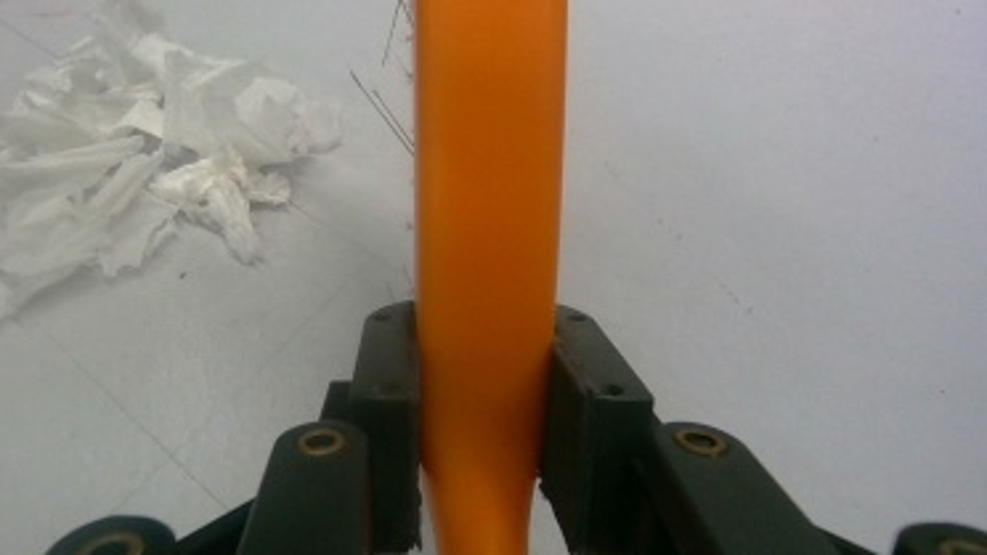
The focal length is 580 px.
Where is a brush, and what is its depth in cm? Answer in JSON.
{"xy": [489, 211], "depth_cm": 8.4}
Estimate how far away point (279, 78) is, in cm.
25.3
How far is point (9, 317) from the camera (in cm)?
19.8
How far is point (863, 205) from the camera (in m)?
0.204
